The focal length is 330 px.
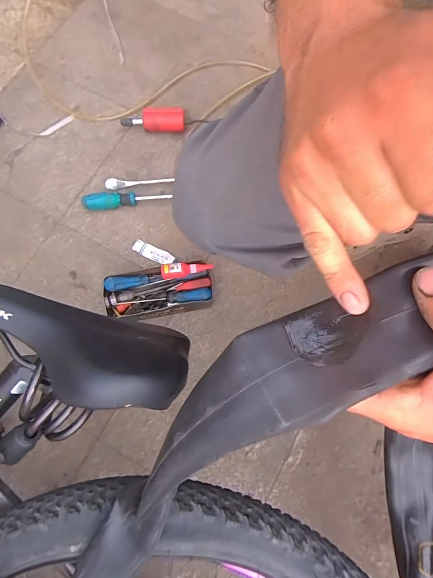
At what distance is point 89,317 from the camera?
0.360 meters

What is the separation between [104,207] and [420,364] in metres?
0.635

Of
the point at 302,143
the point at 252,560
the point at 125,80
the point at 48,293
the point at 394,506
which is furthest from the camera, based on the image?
the point at 125,80

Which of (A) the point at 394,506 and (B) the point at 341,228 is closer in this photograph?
(B) the point at 341,228

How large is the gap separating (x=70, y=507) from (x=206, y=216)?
33.0cm

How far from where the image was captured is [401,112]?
127 mm

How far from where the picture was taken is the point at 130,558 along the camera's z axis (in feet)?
1.014

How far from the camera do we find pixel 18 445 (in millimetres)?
327

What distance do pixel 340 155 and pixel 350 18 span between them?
0.076 meters

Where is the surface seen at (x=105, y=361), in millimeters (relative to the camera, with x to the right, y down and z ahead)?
(-99, 64, 297)

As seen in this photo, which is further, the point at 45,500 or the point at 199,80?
the point at 199,80

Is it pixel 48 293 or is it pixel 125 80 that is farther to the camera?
pixel 125 80

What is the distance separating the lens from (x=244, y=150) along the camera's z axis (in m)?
0.327

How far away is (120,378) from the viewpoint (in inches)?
11.50

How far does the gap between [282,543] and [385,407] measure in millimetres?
250

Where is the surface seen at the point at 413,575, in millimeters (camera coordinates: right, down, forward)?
(205, 297, 348)

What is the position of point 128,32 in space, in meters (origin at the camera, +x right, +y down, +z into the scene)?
(-0.210, -0.611, 0.798)

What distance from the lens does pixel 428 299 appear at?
0.558 feet

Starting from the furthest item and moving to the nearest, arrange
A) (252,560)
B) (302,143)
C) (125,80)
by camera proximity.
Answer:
(125,80) → (252,560) → (302,143)

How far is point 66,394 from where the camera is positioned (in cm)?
30.2

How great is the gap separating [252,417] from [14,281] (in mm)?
602

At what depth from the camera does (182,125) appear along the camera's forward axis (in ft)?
2.335

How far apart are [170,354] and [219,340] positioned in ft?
0.999
